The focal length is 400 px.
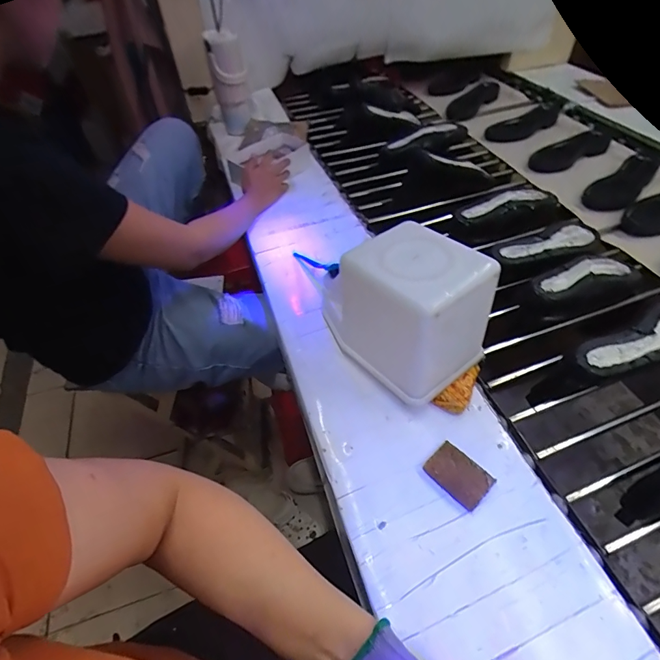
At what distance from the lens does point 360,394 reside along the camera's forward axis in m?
0.554

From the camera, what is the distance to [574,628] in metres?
0.377

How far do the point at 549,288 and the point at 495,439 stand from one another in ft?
0.920

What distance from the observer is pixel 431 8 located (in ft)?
4.078

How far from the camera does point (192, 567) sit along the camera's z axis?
0.970ft

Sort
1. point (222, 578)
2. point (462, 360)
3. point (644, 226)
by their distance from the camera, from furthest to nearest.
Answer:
1. point (644, 226)
2. point (462, 360)
3. point (222, 578)

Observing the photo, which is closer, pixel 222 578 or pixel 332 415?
pixel 222 578

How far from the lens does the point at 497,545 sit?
0.428 metres

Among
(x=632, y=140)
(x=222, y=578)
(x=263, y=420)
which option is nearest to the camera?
(x=222, y=578)

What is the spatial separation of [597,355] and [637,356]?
0.054 metres

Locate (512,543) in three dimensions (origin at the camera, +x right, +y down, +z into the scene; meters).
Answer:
(0.195, 0.227, 0.429)

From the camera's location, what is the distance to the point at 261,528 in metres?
0.304

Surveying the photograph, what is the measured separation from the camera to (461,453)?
484 millimetres

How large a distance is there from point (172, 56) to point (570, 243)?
1.168 metres

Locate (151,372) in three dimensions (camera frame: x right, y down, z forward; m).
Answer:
(-0.323, 0.077, 0.728)

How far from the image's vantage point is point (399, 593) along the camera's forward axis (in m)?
0.401

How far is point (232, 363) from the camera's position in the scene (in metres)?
0.737

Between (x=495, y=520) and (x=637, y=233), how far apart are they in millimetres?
731

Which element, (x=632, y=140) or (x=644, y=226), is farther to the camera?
(x=632, y=140)

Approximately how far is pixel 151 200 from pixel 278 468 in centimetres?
87.5

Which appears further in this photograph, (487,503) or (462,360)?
(462,360)

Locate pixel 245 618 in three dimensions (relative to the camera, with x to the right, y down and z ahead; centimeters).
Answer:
(-5.9, 20.2, 28.1)

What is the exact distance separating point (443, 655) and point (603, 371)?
0.399m
